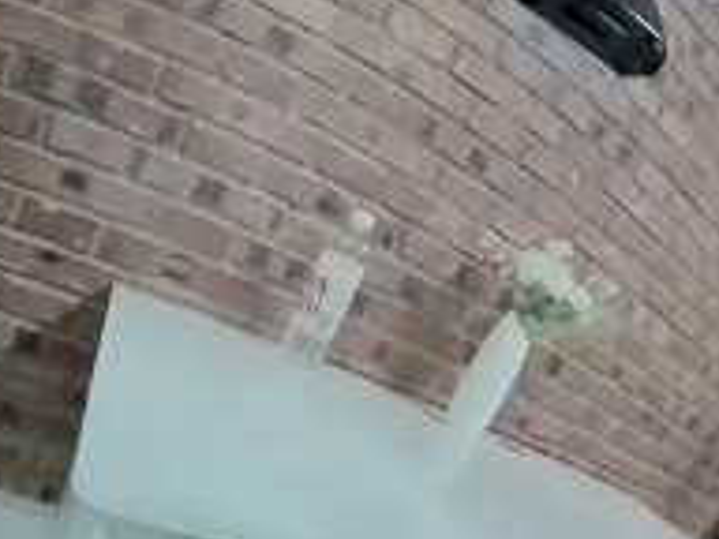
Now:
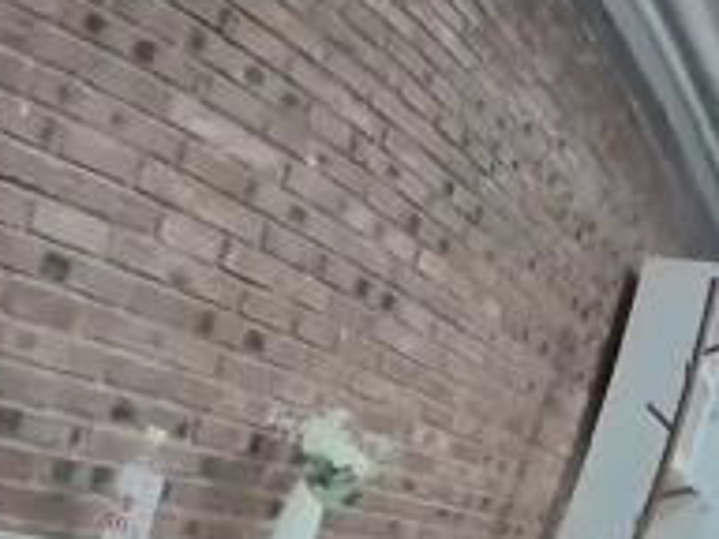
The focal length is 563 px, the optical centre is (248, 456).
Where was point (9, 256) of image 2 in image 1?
[232, 23]
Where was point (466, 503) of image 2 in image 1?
[673, 416]
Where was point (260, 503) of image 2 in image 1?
[456, 344]
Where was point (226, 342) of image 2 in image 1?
[447, 153]
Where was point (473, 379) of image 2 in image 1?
[704, 272]
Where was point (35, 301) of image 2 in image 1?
[254, 72]
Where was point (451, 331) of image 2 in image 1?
[687, 208]
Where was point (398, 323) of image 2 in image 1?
[633, 182]
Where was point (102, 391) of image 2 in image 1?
[310, 178]
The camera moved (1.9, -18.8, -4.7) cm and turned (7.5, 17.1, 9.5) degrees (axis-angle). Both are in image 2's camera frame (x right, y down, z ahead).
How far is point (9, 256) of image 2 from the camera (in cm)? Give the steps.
Match in image 1: (232, 23)
Lens distortion: too large to triangulate
Depth by eye ≈ 71.0 cm
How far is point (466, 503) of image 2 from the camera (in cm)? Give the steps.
Match in image 1: (673, 416)
Lens distortion: too large to triangulate
Depth by eye ≈ 145.2 cm
